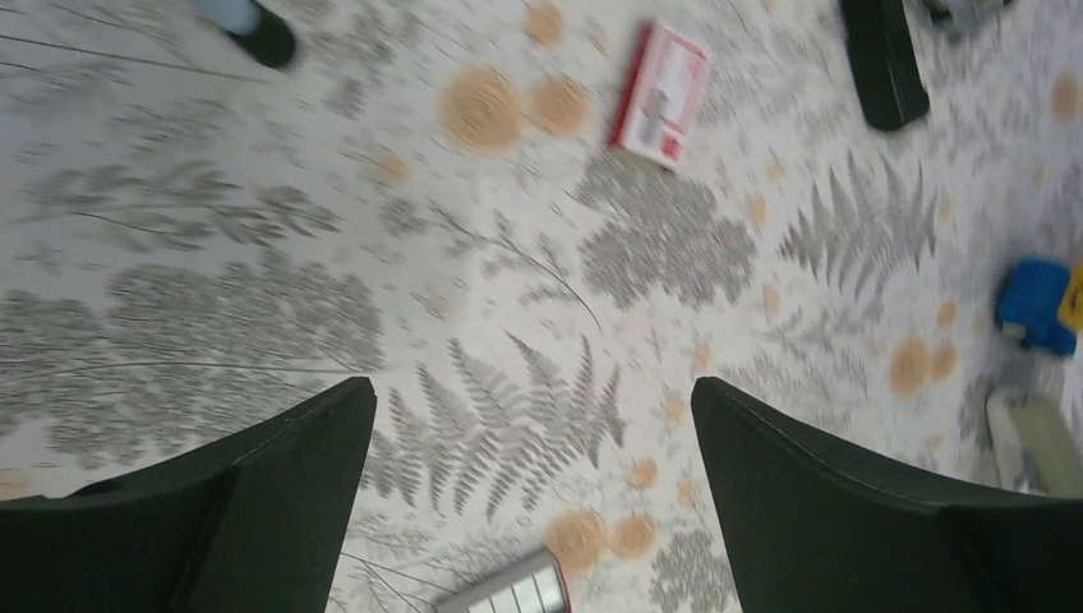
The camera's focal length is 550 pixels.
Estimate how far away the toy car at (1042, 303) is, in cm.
45.5
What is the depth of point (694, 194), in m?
0.315
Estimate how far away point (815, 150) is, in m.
0.347
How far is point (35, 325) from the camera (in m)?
0.206
